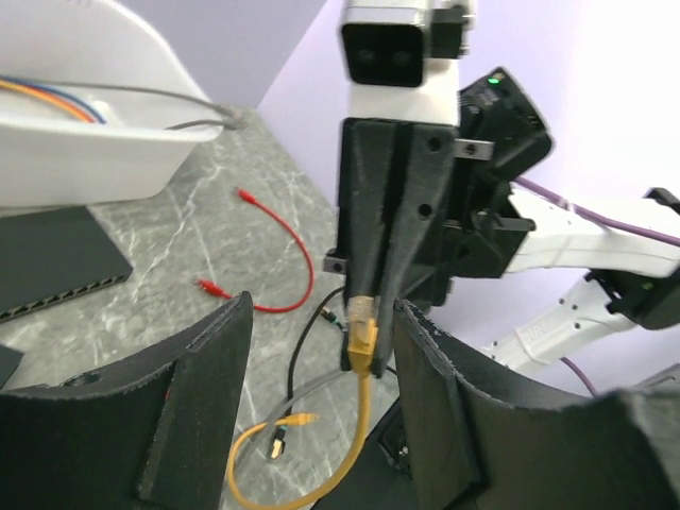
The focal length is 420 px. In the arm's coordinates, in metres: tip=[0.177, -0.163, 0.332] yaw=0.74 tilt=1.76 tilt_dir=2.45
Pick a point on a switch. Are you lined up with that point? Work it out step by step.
Switch: at (53, 255)
Where the gripper would land, going straight down: below the picture
Error right in the picture ~ -0.139 m
Error up in the picture ~ 0.224 m
Picture right, in the arm's axes = (cos(yaw), sin(yaw)) = (cos(0.74), sin(0.74)) = (0.738, 0.674)
Picture up, in the arm's axes = (-sin(yaw), cos(yaw)) = (-0.674, 0.738)
Move = error right * picture right + error up * picture up = -0.139 * (0.738, 0.674) + 0.224 * (-0.674, 0.738) = (-0.254, 0.072) m
Goal = tip + move = (0.177, -0.163) + (-0.254, 0.072) = (-0.077, -0.091) m
Distance to move = sqrt((-0.254)**2 + 0.072**2) = 0.264 m
Lined up (within 0.02 m)? 0.264 >= 0.02, so no
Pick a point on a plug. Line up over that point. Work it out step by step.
Plug: at (363, 324)
Where the gripper would land, going straight down: below the picture
Error right in the picture ~ 0.026 m
Error up in the picture ~ 0.012 m
Picture right, in the arm's axes = (cos(yaw), sin(yaw)) = (cos(0.74), sin(0.74)) = (0.738, 0.674)
Picture up, in the arm's axes = (-sin(yaw), cos(yaw)) = (-0.674, 0.738)
Move = error right * picture right + error up * picture up = 0.026 * (0.738, 0.674) + 0.012 * (-0.674, 0.738) = (0.011, 0.026) m
Goal = tip + move = (0.177, -0.163) + (0.011, 0.026) = (0.188, -0.137) m
Distance to move = sqrt(0.011**2 + 0.026**2) = 0.028 m
Lined up before moving (within 0.02 m)? 0.028 >= 0.02, so no
